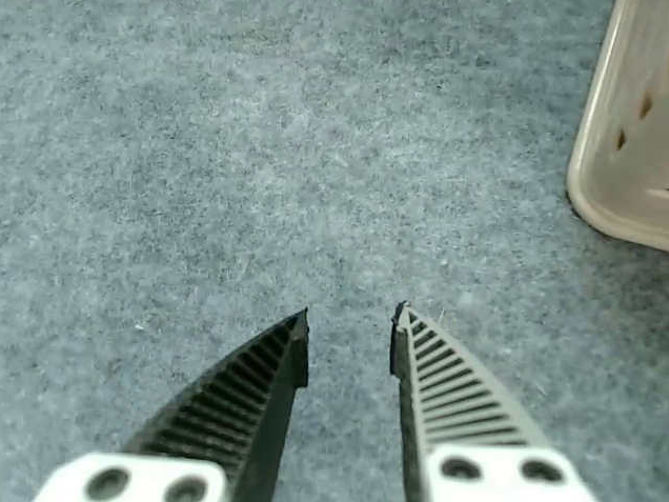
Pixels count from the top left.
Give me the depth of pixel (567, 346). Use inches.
Approximately 5.3 in.
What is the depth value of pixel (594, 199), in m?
Approximately 0.143 m.
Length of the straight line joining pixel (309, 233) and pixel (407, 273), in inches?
Approximately 1.4 in.
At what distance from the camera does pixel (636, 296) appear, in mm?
Approximately 135 mm.
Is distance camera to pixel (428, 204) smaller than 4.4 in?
No.
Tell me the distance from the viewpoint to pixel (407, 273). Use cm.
Approximately 14.9 cm.
